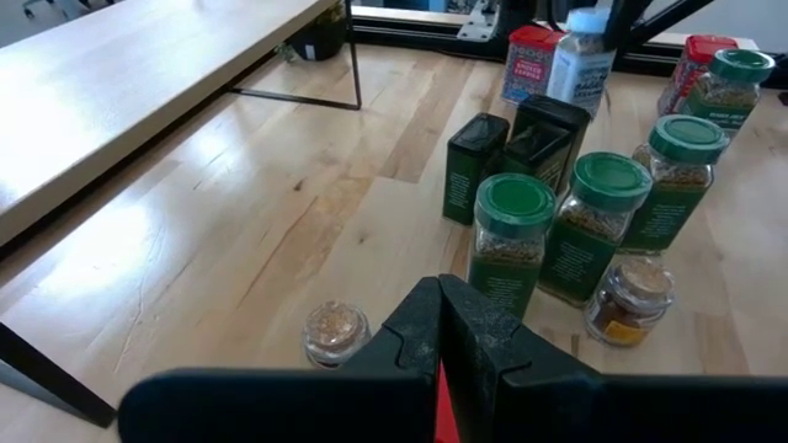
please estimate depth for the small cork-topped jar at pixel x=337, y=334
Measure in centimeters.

22.4cm

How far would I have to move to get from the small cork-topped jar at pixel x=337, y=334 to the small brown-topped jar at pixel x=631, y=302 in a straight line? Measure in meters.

0.180m

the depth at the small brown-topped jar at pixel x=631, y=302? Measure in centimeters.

24.5cm

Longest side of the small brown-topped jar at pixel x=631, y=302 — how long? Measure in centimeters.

6.5cm

